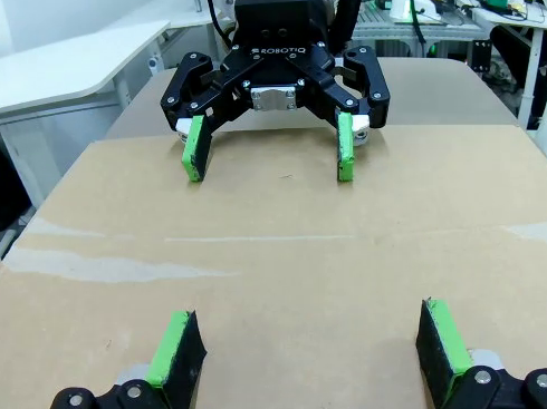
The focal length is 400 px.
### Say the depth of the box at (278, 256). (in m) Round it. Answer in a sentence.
The distance between the lens and the box at (278, 256) is 0.18 meters.

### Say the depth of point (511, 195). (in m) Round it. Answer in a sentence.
The distance between the lens and point (511, 195) is 0.20 meters.

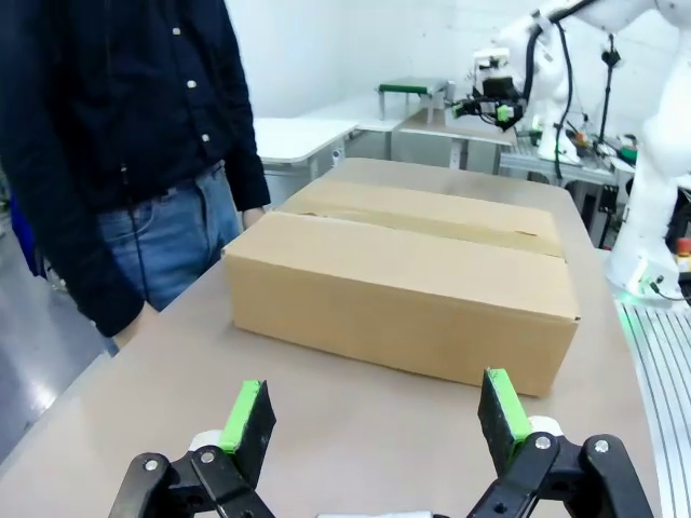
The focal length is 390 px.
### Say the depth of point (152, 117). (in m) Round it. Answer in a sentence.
The distance between the lens and point (152, 117) is 0.46 meters.

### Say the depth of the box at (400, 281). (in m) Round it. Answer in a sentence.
The distance between the lens and the box at (400, 281) is 0.35 meters.

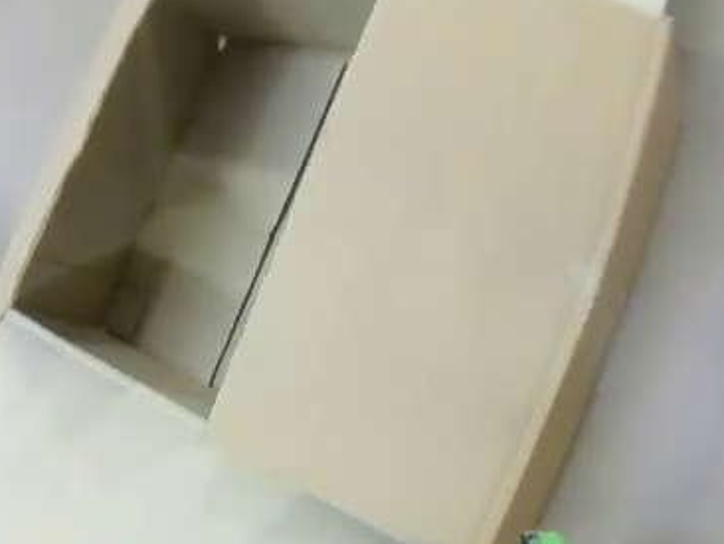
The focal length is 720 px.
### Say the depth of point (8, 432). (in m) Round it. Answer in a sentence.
The distance between the lens and point (8, 432) is 0.37 meters.

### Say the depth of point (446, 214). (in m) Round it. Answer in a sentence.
The distance between the lens and point (446, 214) is 0.28 meters.

